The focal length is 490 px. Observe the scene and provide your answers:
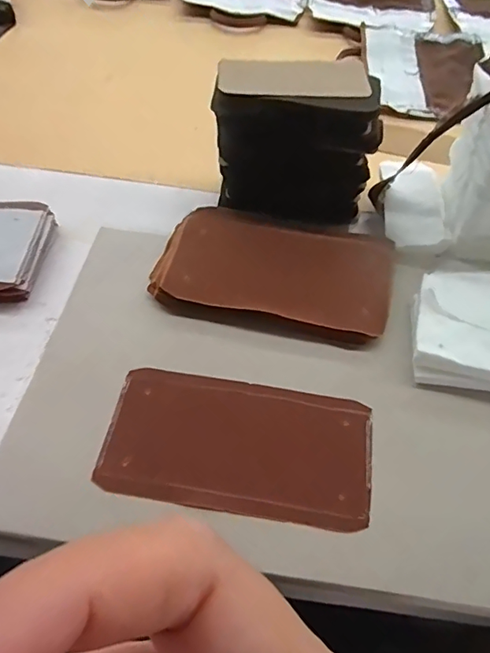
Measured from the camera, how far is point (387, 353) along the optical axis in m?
0.527

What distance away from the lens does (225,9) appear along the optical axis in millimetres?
917

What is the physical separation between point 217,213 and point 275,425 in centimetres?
28.1

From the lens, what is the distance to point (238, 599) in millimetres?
83

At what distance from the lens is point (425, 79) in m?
0.807

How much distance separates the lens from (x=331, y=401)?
1.648 ft

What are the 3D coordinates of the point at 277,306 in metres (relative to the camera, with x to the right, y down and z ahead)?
(0.038, -0.022, 0.536)

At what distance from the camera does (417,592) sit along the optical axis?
1.315 ft

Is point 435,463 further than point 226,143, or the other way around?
point 226,143

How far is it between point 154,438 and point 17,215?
0.318 metres

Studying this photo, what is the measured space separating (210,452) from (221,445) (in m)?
0.013

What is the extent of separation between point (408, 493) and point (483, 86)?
16.92 inches

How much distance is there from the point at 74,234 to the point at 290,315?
0.294 m

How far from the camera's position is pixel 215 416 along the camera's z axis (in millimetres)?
501

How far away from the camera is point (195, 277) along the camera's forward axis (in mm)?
558

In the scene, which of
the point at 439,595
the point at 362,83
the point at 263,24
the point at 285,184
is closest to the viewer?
the point at 439,595

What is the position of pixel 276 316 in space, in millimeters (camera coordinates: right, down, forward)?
(37, -10, 536)

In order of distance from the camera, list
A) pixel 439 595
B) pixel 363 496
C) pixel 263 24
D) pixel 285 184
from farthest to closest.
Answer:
pixel 263 24 → pixel 285 184 → pixel 363 496 → pixel 439 595

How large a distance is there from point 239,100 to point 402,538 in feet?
1.545

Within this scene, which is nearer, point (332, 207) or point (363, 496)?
point (363, 496)

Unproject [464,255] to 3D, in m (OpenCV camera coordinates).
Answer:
(0.280, -0.090, 0.605)

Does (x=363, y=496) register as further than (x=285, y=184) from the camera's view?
No

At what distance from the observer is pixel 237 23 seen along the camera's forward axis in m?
0.910
